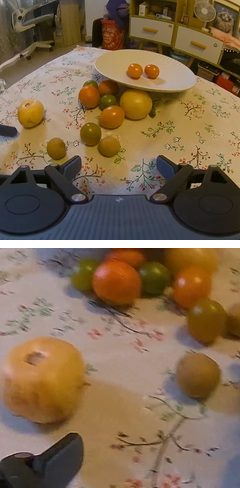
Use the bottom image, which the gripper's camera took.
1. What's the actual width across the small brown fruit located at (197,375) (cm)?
2.7 centimetres
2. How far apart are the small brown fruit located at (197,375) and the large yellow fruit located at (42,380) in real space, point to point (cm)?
8.5 centimetres
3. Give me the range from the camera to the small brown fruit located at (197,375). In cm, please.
17.7 centimetres
